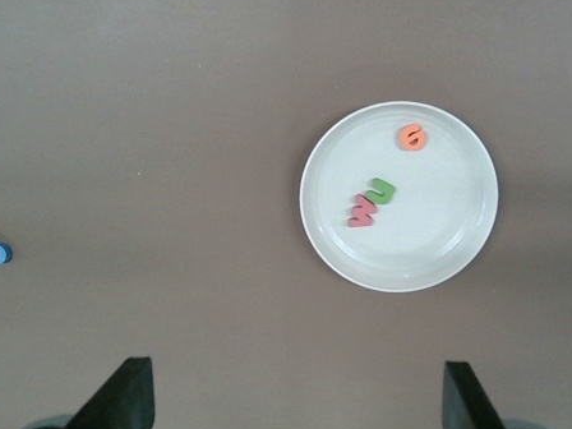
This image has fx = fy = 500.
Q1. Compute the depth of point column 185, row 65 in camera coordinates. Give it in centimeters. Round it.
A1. The depth is 50 centimeters.

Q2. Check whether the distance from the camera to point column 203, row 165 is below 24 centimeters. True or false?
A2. false

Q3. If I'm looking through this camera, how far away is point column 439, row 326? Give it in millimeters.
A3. Depth: 546 millimeters.

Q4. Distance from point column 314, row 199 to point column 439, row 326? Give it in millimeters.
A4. Roughly 203 millimeters in a straight line.

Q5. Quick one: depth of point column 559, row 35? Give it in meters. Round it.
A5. Depth: 0.44 meters.

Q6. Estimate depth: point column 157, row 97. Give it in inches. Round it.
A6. Maybe 20 inches.

